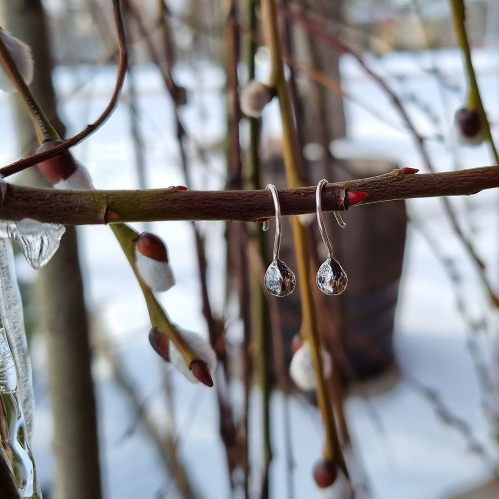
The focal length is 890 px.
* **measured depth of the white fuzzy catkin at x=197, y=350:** 186 mm
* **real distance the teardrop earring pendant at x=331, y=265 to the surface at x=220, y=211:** 30 mm
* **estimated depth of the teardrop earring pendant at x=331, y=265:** 188 mm
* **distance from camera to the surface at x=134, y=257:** 185 mm
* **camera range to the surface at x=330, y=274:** 187 mm
